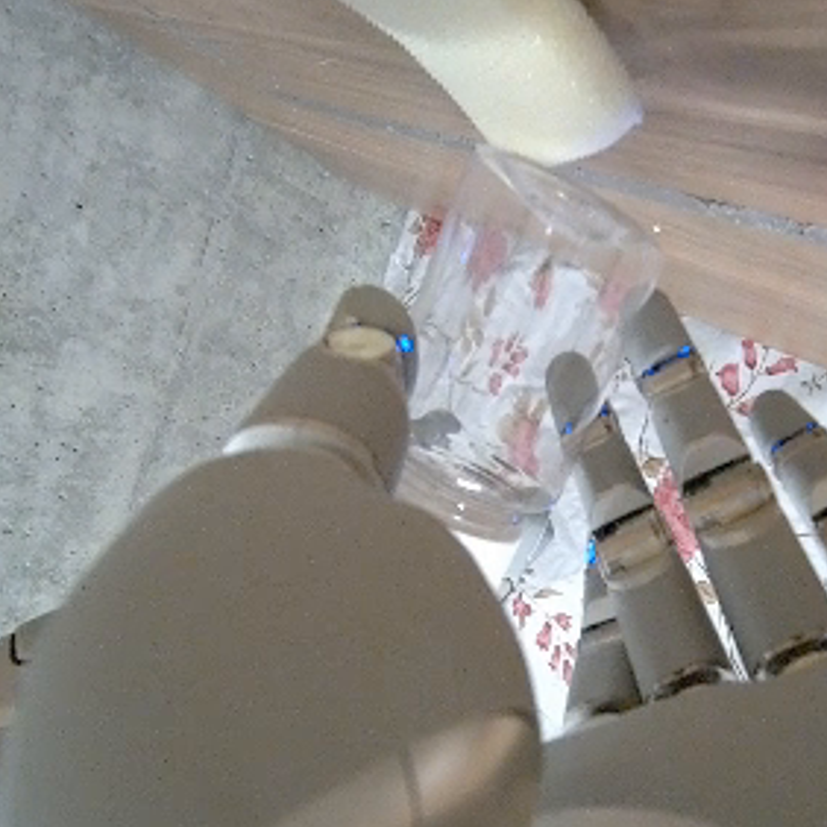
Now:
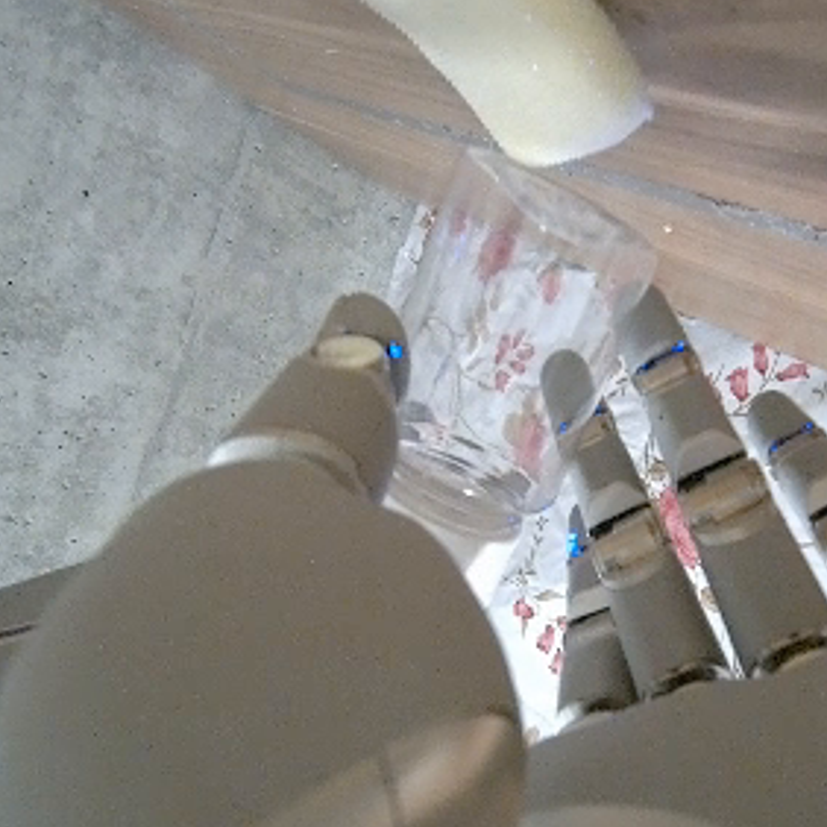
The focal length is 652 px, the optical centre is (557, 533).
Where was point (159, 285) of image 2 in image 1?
[153, 296]
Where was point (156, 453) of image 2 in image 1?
[153, 462]
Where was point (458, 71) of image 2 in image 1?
[454, 79]
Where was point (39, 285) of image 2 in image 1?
[34, 298]
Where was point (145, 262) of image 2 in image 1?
[139, 273]
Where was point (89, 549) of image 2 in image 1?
[87, 559]
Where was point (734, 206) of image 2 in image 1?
[721, 204]
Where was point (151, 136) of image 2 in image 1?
[143, 148]
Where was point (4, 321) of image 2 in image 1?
out of view
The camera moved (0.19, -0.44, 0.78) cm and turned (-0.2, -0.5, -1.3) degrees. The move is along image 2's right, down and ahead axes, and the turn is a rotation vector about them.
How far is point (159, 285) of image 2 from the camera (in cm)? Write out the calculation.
In image 1: (153, 296)
Lens distortion: small, but non-square pixels can throw off triangulation
Estimated depth ≈ 72.2 cm
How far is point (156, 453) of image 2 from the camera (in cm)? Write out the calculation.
In image 1: (153, 462)
Lens distortion: small
With the camera's turn undone = (153, 462) rotated by (0.2, 0.5, 1.3) degrees = (162, 451)
Disparity in x = 162 − 156 = 6 px, too small to triangulate
Estimated depth ≈ 80.0 cm
